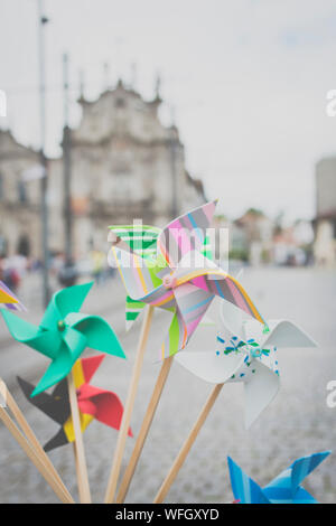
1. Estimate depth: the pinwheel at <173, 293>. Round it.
29 in
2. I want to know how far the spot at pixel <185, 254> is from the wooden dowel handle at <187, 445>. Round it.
8 in
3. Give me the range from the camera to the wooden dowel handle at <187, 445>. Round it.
30 in
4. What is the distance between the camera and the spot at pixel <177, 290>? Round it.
29 in
